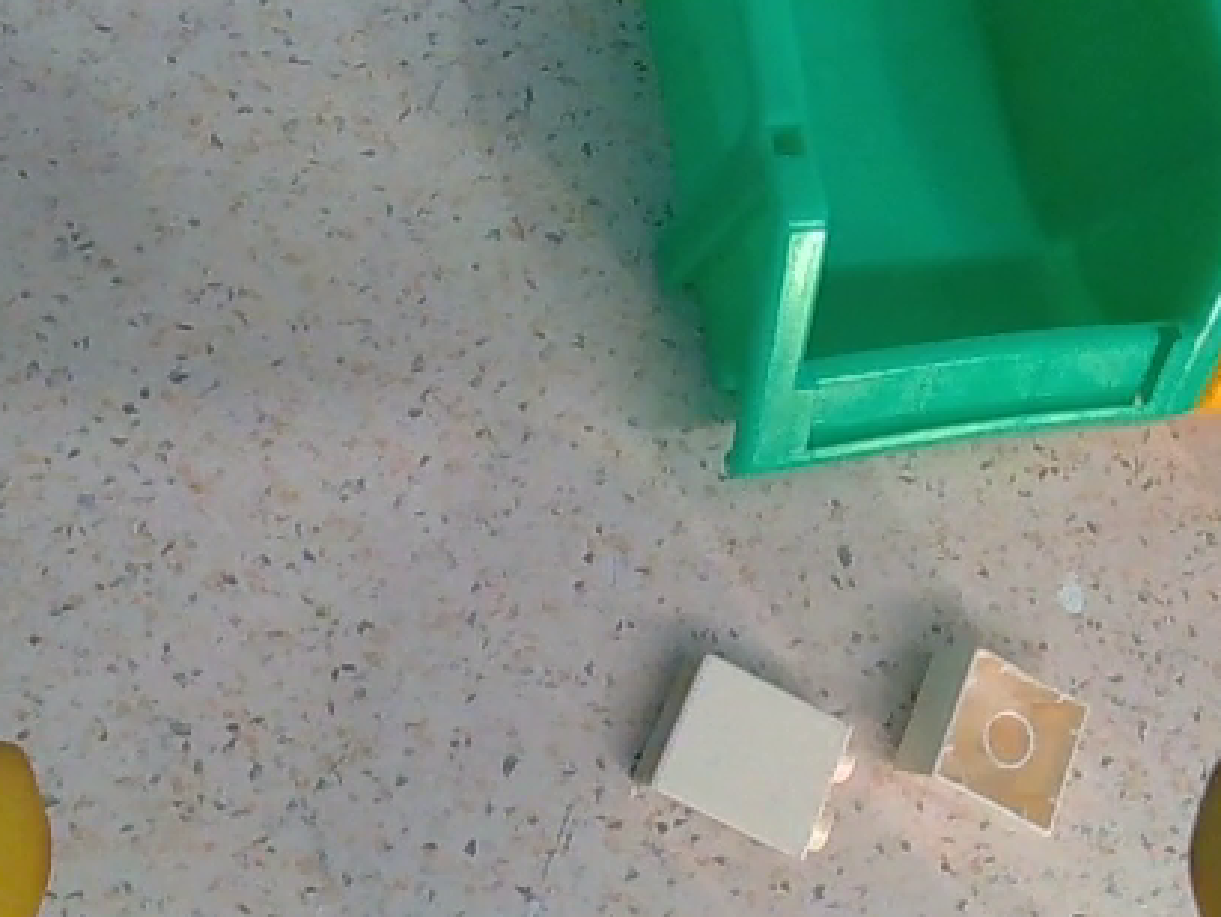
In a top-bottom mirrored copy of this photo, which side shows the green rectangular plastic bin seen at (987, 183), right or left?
right

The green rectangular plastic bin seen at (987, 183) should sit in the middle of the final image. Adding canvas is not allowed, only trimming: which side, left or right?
left

